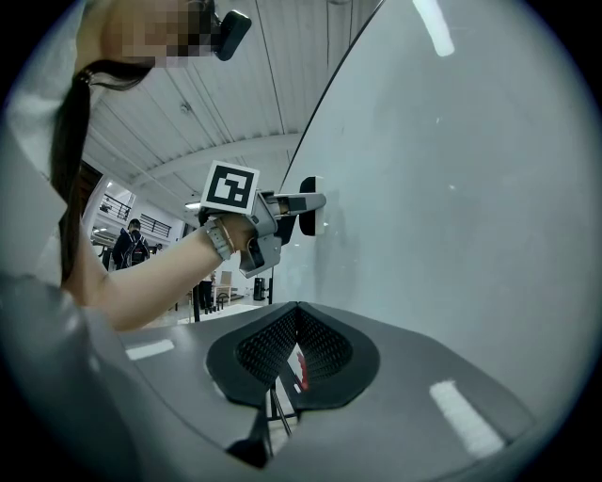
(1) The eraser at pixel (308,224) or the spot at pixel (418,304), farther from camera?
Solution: eraser at pixel (308,224)
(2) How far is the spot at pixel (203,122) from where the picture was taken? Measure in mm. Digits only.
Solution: 1089
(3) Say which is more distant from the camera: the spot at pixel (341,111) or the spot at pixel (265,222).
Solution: spot at pixel (341,111)
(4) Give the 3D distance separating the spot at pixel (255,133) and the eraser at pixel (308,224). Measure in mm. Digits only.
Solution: 1660
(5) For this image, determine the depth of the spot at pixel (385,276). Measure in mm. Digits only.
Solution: 126
